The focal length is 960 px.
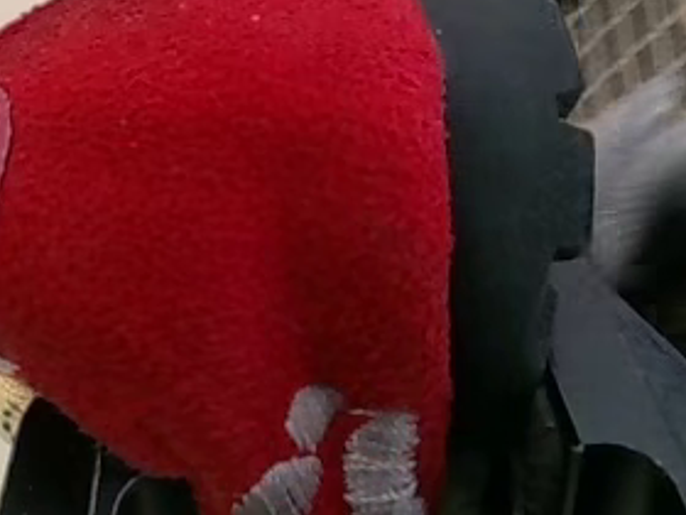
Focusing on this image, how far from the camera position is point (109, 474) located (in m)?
0.068

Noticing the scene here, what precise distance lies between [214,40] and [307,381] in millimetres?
22

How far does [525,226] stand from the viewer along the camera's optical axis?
6.5 centimetres

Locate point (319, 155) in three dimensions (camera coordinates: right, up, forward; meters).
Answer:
(-0.001, 0.006, 0.056)

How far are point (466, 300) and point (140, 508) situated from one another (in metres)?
0.026

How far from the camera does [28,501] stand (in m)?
0.066

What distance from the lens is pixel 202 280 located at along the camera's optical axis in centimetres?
5.6

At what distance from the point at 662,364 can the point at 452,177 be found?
0.023 m

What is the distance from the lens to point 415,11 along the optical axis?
0.062m

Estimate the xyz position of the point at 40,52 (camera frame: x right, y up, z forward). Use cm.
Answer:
(-2.0, 1.4, 6.1)

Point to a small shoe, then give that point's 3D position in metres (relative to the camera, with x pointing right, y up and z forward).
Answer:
(192, 212), at (-0.009, 0.003, 0.056)

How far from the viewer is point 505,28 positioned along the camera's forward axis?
6.8 cm

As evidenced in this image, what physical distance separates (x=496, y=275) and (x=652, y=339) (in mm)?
17

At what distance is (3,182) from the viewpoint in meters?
0.056

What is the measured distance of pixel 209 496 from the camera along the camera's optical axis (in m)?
0.062
